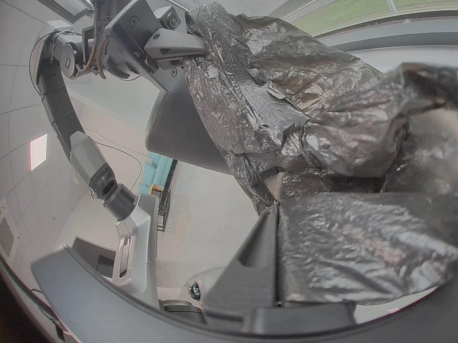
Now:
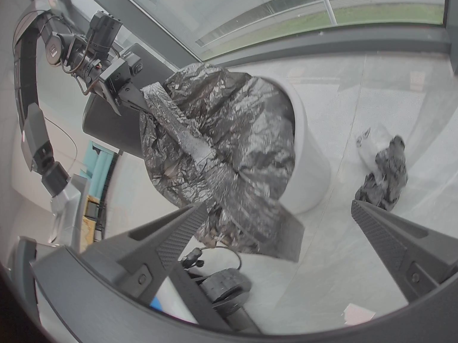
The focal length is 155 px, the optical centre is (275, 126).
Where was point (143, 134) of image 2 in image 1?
moved
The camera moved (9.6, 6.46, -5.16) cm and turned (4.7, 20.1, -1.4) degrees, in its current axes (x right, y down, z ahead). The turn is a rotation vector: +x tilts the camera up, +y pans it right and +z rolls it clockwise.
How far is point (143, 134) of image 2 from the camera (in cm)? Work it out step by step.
Match in image 1: it moved, so can't triangulate
Depth by eye ≈ 19.9 cm
